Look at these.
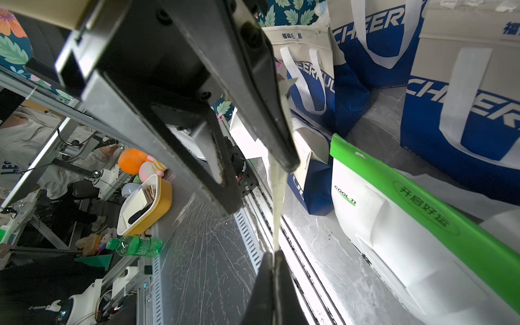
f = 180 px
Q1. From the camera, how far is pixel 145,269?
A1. 641 mm

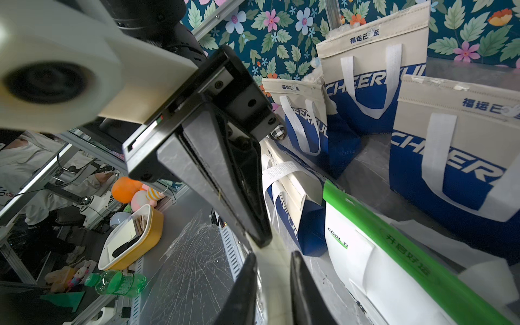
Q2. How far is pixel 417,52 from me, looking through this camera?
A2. 342 mm

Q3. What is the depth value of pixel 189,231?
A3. 670 mm

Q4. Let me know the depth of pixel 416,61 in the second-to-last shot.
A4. 245 mm

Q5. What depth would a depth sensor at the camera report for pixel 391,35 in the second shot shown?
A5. 342 mm

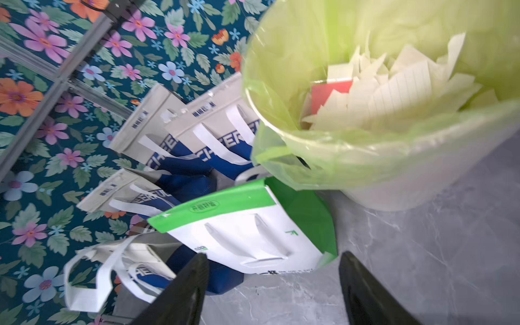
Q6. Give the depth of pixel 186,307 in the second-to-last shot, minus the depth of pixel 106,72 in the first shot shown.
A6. 430 mm

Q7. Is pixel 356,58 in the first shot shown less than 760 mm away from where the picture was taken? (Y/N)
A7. Y

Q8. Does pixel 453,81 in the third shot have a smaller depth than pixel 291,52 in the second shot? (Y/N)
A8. Y

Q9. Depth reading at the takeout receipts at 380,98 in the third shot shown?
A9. 249 mm

